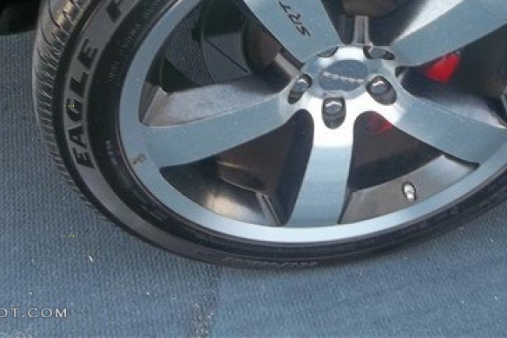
the camera and the red brake caliper at pixel (431, 73) less than 10 feet apart? -> Yep
So how far away from us is the tire in this picture? -> Roughly 4.8 feet
Checking: how far is pixel (227, 194) from my camera right now? -> Roughly 5.3 feet
depth from camera for pixel (252, 235) -> Roughly 5.3 feet
